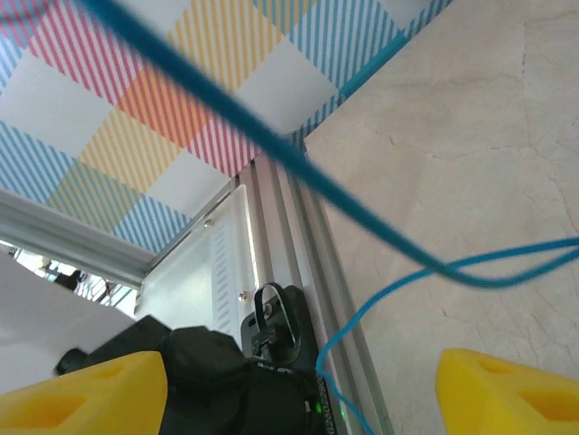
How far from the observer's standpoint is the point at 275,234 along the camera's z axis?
0.382 m

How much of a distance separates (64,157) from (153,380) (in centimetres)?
43.7

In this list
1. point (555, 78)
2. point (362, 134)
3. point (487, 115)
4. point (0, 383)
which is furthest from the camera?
point (362, 134)

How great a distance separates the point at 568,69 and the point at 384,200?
14.0 centimetres

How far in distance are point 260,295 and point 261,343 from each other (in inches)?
1.46

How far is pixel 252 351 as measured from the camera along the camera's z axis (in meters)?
0.300

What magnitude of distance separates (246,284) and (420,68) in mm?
252

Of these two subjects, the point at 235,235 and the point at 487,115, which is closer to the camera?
the point at 487,115

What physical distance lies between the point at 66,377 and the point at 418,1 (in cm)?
43.7

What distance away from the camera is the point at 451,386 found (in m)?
0.085

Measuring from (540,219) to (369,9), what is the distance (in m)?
0.282

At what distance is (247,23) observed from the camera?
14.91 inches

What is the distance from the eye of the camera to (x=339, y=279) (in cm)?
29.5

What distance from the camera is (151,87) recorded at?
406 mm

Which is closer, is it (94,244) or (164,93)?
(164,93)

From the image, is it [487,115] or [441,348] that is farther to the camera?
[487,115]

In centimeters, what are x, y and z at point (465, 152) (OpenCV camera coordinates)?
(12.0, -4.4, 26.3)

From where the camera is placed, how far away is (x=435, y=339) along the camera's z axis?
21.9cm

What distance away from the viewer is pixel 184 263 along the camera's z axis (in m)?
0.495

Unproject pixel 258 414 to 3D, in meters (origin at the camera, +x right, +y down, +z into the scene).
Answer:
(-0.017, 0.106, 0.205)

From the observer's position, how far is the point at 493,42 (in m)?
0.289

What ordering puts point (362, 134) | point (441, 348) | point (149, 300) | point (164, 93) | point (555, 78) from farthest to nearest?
point (149, 300) > point (164, 93) > point (362, 134) > point (555, 78) > point (441, 348)

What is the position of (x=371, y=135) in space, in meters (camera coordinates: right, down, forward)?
(0.073, -0.072, 0.344)
